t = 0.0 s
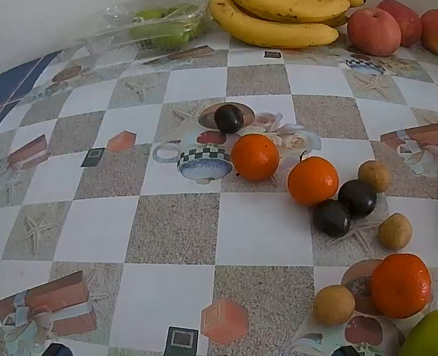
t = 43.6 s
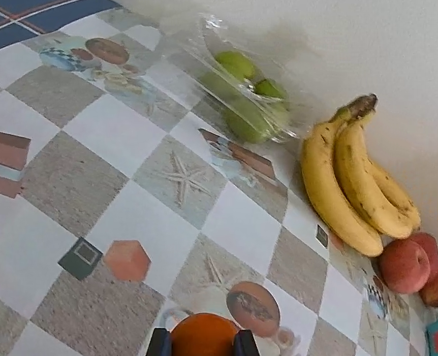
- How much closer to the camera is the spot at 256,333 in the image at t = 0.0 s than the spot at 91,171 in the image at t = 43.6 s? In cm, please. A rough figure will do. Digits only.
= 4
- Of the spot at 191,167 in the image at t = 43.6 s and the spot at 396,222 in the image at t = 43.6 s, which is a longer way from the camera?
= spot at 396,222 in the image at t = 43.6 s
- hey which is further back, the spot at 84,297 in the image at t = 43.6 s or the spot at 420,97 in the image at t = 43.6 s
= spot at 420,97 in the image at t = 43.6 s
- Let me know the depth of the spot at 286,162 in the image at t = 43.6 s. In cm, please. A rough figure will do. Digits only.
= 37
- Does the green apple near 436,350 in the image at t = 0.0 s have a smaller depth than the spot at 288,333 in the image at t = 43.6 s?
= Yes.
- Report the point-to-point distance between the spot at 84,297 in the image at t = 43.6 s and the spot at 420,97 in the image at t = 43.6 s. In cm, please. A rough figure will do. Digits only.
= 45
